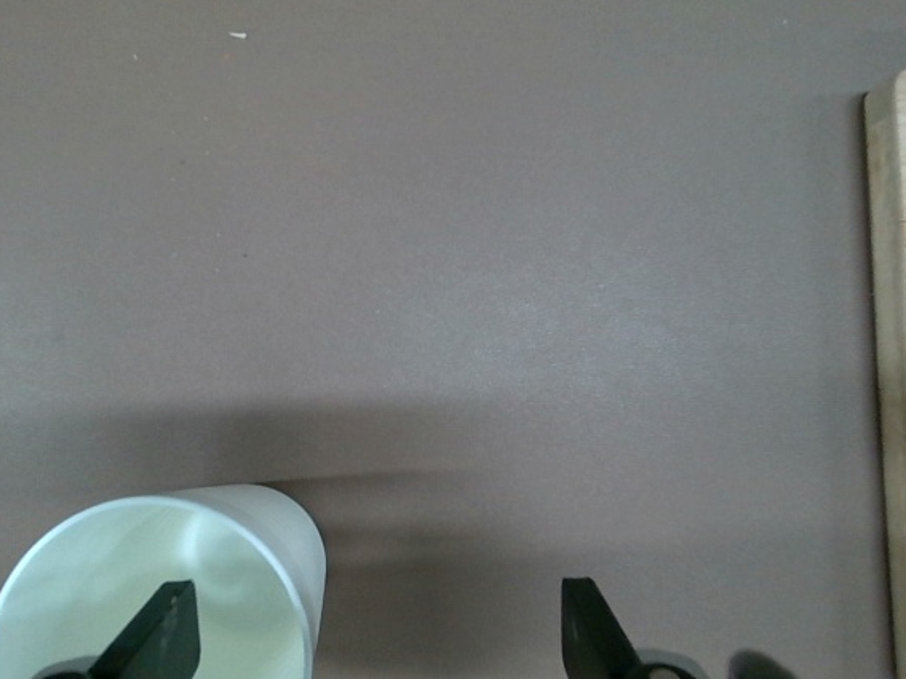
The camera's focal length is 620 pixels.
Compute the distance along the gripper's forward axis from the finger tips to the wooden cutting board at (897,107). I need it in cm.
5.9
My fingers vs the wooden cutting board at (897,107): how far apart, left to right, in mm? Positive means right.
+174
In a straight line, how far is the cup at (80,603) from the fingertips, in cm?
7.9
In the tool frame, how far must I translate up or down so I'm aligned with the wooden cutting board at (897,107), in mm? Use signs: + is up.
+140
